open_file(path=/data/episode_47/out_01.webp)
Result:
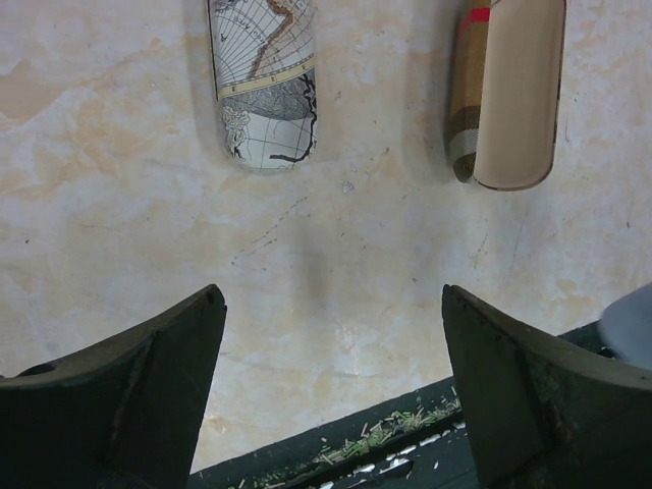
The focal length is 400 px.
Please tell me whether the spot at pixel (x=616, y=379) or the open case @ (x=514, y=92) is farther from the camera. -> open case @ (x=514, y=92)
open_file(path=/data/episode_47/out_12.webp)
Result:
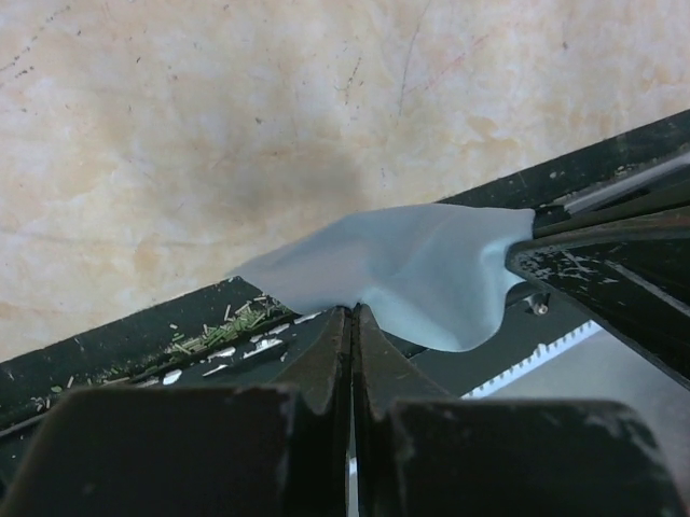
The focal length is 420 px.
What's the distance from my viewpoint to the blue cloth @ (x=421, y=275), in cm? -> 16.1
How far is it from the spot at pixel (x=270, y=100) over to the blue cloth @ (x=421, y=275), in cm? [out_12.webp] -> 16.0
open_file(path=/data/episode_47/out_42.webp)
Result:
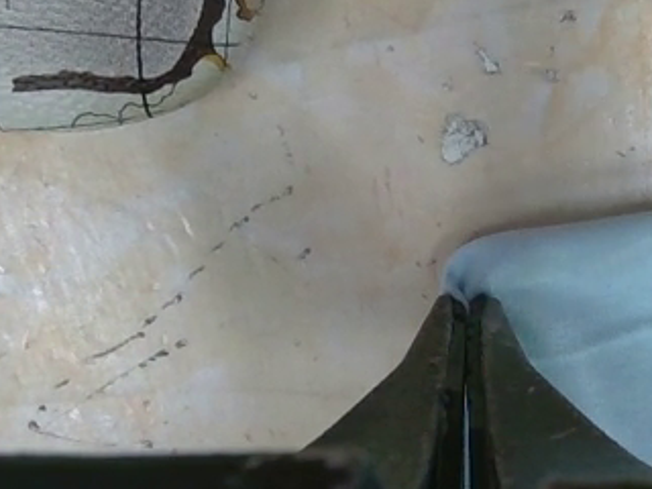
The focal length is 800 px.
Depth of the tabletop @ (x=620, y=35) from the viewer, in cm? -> 13.7
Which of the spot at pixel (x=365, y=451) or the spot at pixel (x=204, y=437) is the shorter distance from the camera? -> spot at pixel (x=365, y=451)
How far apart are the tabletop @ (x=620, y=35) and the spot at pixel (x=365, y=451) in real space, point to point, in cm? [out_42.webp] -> 9.5
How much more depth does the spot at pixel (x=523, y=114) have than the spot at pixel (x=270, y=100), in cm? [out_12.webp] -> 7.7
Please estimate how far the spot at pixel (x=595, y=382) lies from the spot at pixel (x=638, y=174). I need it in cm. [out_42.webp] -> 4.1
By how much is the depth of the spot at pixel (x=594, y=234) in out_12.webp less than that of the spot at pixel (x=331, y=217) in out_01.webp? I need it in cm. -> 14.6
